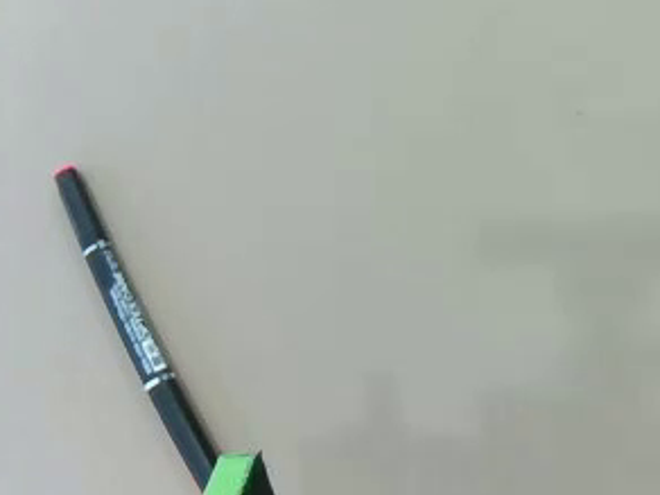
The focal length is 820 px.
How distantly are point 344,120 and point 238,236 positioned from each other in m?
0.053

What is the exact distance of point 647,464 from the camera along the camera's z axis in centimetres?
22.8

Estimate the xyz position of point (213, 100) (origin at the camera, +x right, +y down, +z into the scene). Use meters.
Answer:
(-0.042, -0.051, 0.287)

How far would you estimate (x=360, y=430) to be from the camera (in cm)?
26.0

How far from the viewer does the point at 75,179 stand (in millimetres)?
296

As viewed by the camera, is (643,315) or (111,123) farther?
(111,123)

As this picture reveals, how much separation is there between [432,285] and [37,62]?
18.6 cm

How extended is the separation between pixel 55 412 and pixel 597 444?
0.650 ft

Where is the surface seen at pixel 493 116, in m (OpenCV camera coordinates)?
(0.051, -0.041, 0.252)

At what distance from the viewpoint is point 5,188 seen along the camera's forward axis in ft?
1.041

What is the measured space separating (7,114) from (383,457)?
203 millimetres

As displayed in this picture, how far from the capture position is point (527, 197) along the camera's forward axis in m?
0.247

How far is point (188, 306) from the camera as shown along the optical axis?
284mm

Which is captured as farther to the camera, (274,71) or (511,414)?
(274,71)

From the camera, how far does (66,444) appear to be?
0.298 meters

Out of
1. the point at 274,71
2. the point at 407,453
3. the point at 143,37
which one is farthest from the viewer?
the point at 143,37

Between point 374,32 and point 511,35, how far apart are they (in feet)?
0.153

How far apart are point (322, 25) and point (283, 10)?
0.016 meters

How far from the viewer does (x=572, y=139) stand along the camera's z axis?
0.798 feet

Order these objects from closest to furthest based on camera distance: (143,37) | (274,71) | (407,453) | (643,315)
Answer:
(643,315), (407,453), (274,71), (143,37)

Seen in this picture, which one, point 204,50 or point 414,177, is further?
point 204,50

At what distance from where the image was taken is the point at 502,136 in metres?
0.251

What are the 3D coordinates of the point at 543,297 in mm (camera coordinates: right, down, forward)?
(65, 15, 243)
